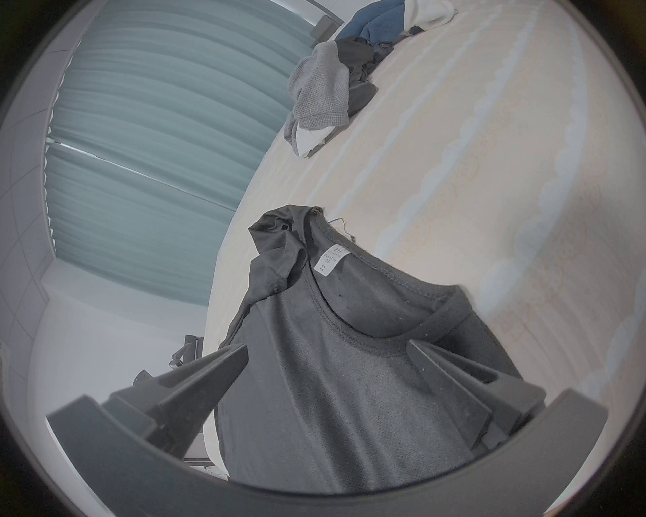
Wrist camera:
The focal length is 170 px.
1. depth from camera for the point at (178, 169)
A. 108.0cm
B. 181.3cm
A. 108.0cm
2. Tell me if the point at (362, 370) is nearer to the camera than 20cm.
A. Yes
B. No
A. Yes
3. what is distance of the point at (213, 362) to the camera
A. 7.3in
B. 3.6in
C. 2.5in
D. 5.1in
C. 2.5in
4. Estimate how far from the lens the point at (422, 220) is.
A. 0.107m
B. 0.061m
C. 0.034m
A. 0.107m
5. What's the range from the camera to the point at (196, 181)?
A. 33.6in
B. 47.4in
B. 47.4in
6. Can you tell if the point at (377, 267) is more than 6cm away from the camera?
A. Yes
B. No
A. Yes
